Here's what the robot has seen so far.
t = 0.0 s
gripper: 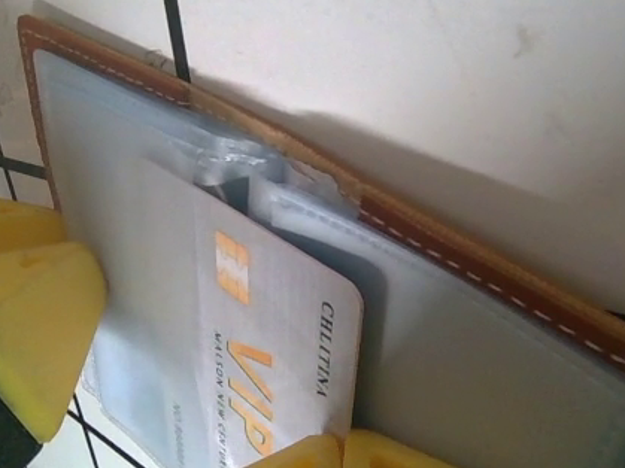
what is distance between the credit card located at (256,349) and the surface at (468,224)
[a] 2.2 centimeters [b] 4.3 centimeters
b
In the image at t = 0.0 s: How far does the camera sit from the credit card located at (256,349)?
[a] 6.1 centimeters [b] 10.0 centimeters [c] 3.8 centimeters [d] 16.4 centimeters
b
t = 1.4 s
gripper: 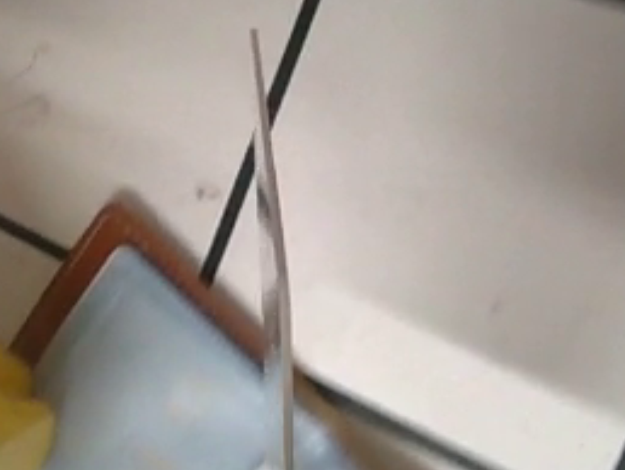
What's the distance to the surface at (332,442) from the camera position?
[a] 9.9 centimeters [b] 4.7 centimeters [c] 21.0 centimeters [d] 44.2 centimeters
c
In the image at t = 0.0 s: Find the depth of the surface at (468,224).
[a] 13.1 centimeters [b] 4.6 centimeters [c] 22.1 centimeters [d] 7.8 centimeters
d
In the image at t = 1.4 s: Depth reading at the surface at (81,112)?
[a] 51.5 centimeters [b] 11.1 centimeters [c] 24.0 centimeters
c
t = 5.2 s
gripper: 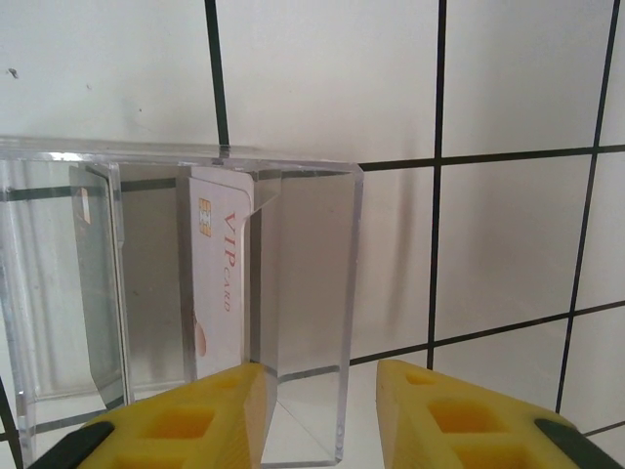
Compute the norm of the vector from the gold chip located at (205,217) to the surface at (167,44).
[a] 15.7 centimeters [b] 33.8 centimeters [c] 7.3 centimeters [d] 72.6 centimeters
c
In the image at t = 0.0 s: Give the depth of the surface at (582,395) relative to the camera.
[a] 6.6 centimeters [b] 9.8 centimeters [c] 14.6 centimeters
a
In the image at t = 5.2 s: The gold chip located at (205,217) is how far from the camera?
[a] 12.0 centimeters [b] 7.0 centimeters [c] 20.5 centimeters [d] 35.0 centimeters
a
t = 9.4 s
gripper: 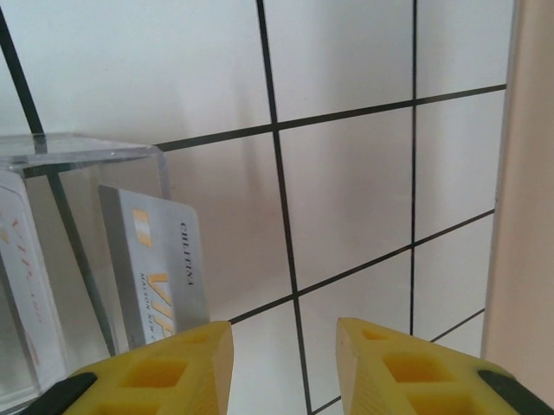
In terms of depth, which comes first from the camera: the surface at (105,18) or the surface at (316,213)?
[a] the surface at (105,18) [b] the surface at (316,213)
a
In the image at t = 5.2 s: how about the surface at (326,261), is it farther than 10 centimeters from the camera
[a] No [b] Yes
b
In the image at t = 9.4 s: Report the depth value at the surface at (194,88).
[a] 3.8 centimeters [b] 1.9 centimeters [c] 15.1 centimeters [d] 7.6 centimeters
c
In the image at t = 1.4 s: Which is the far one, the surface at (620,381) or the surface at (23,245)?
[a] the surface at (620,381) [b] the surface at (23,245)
b
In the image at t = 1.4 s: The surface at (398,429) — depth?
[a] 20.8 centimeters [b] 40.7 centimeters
a
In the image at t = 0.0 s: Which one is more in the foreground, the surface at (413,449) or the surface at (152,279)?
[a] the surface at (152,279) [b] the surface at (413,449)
b
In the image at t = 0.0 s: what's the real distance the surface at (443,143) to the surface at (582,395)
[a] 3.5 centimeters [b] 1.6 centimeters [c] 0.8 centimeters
a
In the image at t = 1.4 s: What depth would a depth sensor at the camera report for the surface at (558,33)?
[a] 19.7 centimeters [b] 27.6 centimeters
a
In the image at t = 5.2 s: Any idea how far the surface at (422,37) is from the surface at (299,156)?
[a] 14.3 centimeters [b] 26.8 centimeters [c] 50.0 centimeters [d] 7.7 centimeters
d
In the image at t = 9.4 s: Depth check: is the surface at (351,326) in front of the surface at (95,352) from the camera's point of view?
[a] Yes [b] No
a
